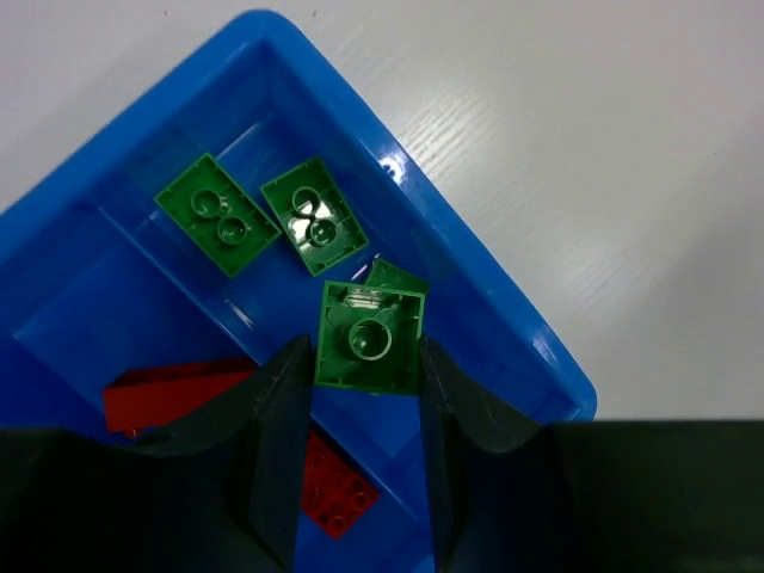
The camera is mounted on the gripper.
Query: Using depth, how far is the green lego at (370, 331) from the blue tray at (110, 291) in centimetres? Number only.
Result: 14.6
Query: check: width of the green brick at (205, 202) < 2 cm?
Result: no
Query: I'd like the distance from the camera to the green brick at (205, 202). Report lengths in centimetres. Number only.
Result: 20.5
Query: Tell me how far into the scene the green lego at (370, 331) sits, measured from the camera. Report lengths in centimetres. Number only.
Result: 14.4
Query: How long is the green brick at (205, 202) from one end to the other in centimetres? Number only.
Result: 4.7
